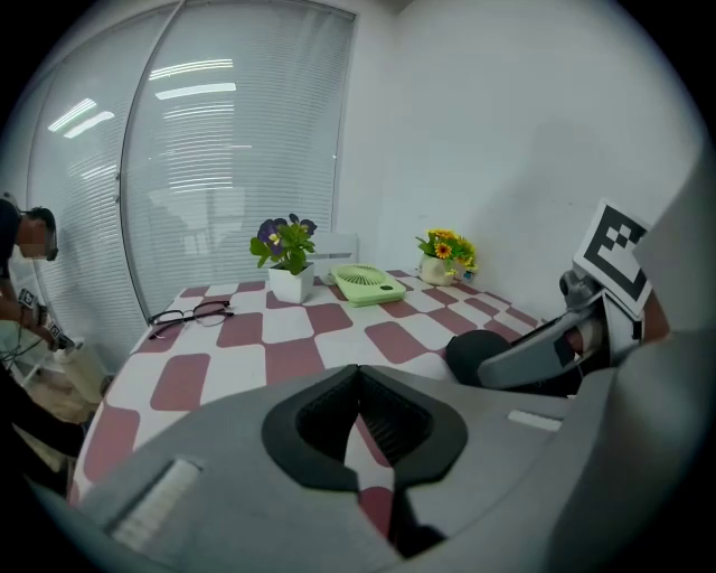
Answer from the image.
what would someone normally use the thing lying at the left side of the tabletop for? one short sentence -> They're glasses, worn to help a person see clearly.
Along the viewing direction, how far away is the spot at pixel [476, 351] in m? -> 0.156
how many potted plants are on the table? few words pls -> two potted plants
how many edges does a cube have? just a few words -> 12 edges
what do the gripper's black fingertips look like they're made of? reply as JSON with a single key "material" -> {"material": "rubber"}
